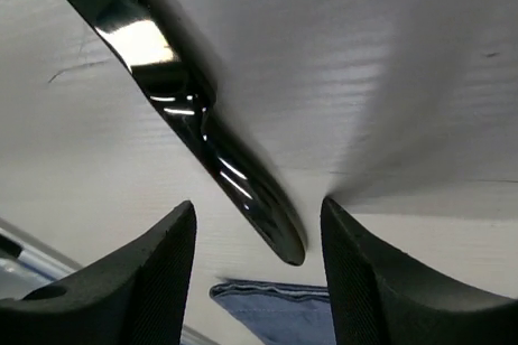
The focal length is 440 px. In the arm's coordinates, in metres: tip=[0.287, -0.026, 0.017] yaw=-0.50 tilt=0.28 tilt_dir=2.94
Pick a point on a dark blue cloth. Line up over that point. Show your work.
Dark blue cloth: at (288, 316)
Spot straight below the gripper: (256, 204)
Error right in the picture ~ 0.017 m
Error up in the picture ~ -0.137 m
Picture right, in the arm's axes = (cos(yaw), sin(yaw)) = (cos(-0.50), sin(-0.50)) = (0.878, -0.479)
Picture up, in the arm's axes = (-sin(yaw), cos(yaw)) = (0.479, 0.878)
Move = error right * picture right + error up * picture up = 0.017 * (0.878, -0.479) + (-0.137) * (0.479, 0.878) = (-0.051, -0.128) m
Goal = tip + move = (0.287, -0.026) + (-0.051, -0.128) = (0.236, -0.154) m
Length of the move = sqrt((-0.051)**2 + (-0.128)**2) = 0.138 m
Lined up already (within 0.02 m)? 0.138 >= 0.02, so no
